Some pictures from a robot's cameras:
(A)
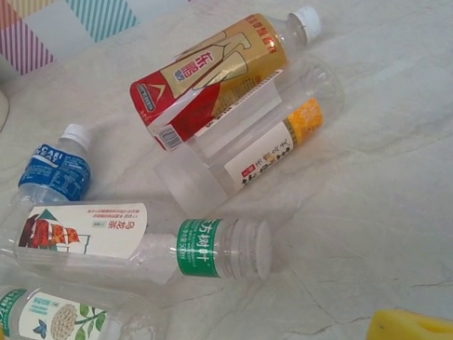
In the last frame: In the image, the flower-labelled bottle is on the left.
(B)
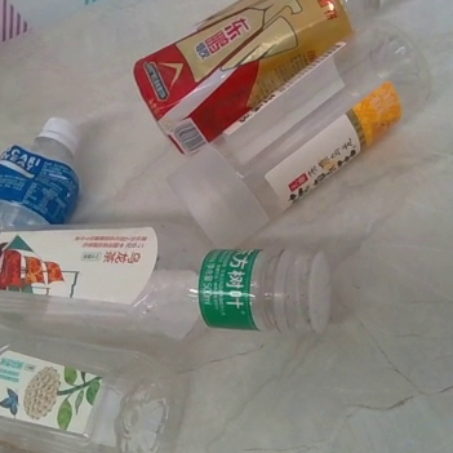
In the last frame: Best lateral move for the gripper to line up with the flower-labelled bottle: left.
